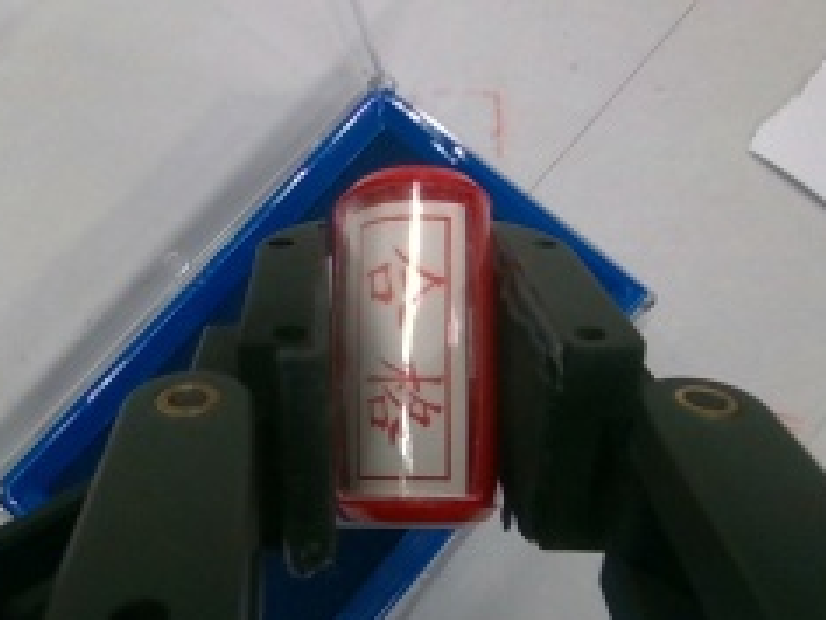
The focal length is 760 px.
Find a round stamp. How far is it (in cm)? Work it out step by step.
Location: (411, 352)
Endpoints: (413, 166), (413, 527)
Span in the image = 527 - 166 = 361 px
Actual span ≈ 4.9 cm
Distance = focal length × actual span / span in the image = 760 × 4.9 / 361 = 10.3 cm
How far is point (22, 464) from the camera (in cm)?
16.6
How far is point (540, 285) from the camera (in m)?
0.10
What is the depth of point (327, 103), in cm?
20.3
